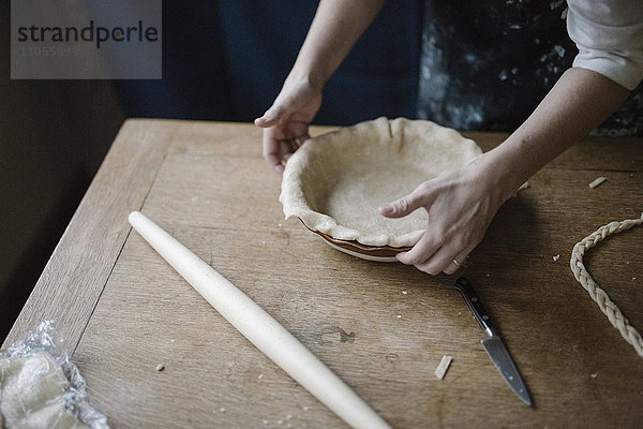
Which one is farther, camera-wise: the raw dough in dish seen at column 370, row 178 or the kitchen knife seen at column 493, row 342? The raw dough in dish
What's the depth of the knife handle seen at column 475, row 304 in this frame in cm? 90.3 centimeters
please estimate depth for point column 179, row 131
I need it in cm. 119.4 centimeters
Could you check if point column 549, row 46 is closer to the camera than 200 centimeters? Yes
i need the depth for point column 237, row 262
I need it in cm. 97.6 centimeters
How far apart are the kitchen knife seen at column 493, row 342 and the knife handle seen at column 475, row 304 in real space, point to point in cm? 5.3 centimeters
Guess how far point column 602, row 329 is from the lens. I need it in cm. 88.0 centimeters
